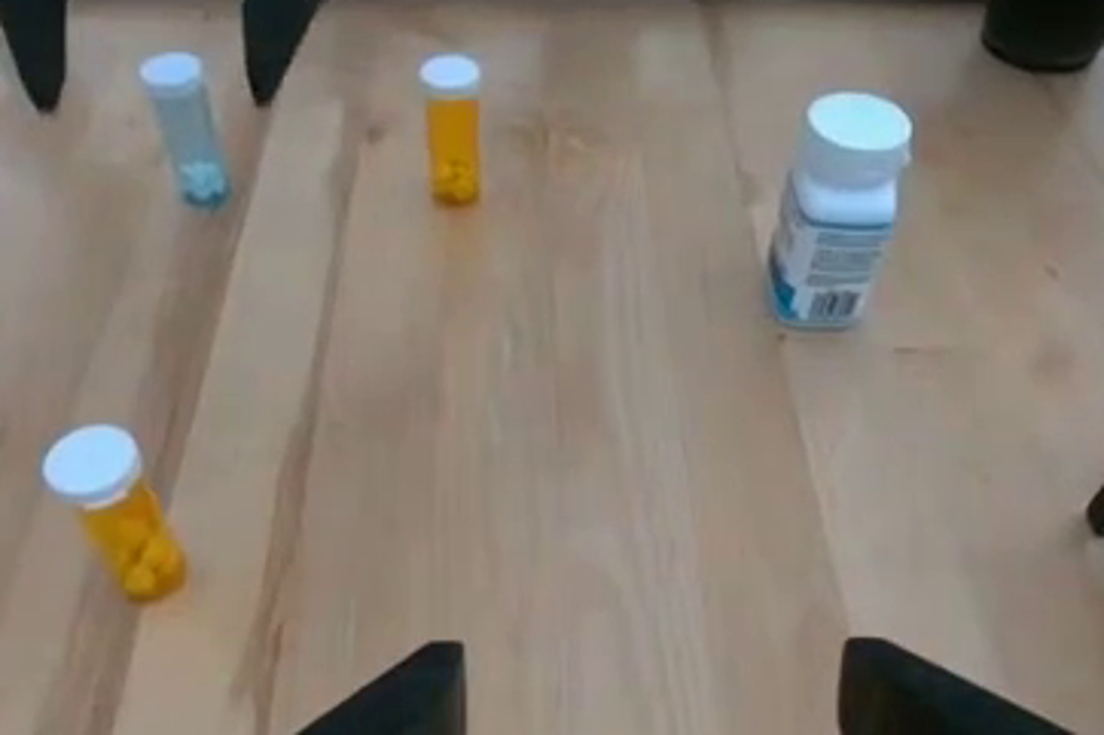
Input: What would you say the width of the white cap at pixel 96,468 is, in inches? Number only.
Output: 1.0
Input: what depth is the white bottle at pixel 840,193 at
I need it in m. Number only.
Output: 0.371
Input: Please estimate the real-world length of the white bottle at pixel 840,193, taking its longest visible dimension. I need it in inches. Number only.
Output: 3.6
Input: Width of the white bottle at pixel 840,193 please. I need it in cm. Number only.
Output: 4.3
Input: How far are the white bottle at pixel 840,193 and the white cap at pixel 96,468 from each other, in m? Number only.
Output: 0.276
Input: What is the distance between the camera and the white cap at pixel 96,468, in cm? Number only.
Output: 28.3
